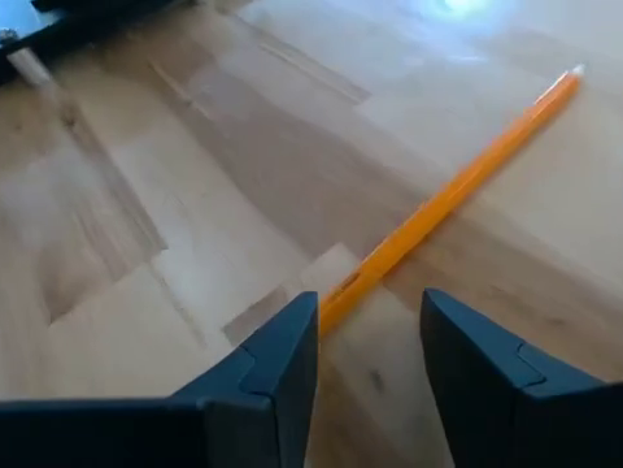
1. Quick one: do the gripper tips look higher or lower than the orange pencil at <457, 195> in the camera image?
Lower.
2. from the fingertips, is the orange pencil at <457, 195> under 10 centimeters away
Yes.
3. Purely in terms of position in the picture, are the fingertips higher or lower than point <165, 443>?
Higher.
